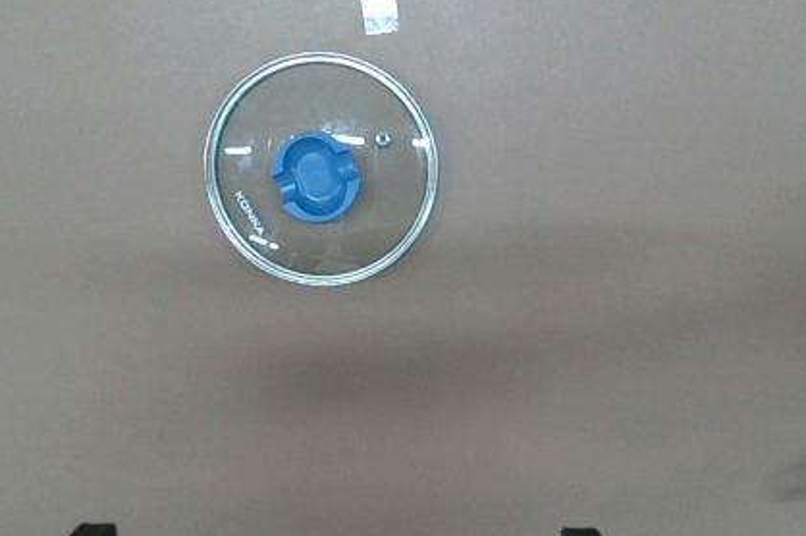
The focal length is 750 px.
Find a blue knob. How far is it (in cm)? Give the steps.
Location: (313, 164)
Edges: (300, 133), (331, 220)
Apparent span = √((331 - 300)² + (220 - 133)²) = 92 px
Real span ≈ 6.2 cm
Distance = focal length × real span / apparent span = 750 × 6.2 / 92 = 50.5 cm
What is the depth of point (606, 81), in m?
0.543
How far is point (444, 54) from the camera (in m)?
0.539
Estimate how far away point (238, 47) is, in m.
0.538
